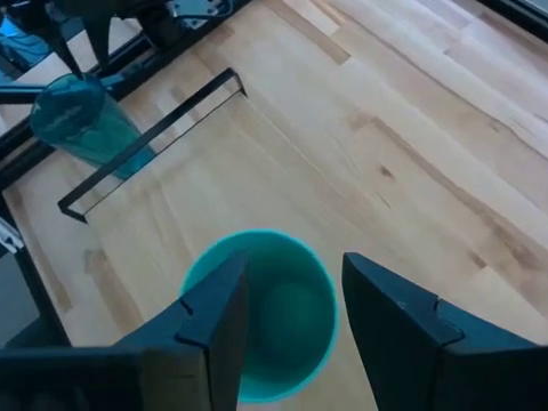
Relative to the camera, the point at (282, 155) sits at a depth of 13.2 inches.
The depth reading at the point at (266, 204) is 12.7 inches.
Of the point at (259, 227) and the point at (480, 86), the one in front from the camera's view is the point at (259, 227).
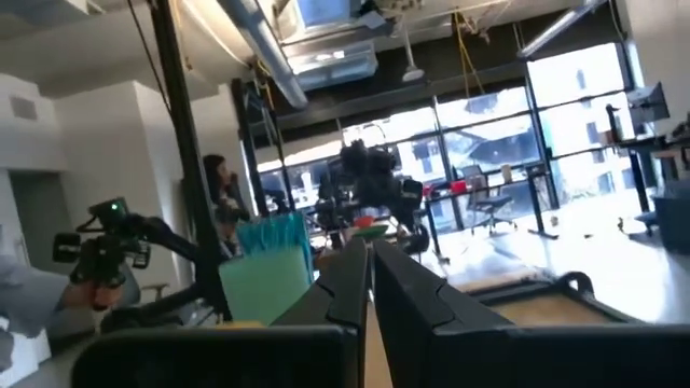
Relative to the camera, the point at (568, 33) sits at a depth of 172.4 inches.
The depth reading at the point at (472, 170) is 185.2 inches.
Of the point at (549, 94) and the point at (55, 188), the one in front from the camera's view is the point at (55, 188).
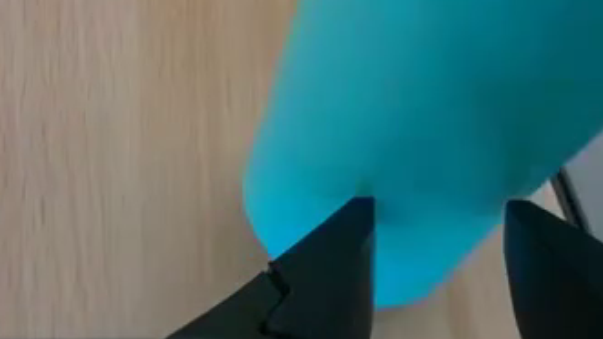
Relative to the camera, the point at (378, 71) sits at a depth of 3.8 inches.
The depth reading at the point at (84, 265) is 7.2 inches.
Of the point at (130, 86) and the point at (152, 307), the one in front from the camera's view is the point at (152, 307).
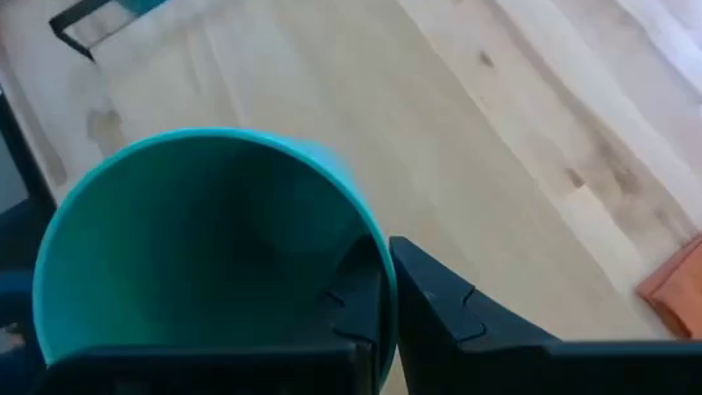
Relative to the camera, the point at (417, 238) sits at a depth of 9.9 inches.
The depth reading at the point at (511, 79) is 16.3 inches.
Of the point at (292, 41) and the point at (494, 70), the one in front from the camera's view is the point at (292, 41).
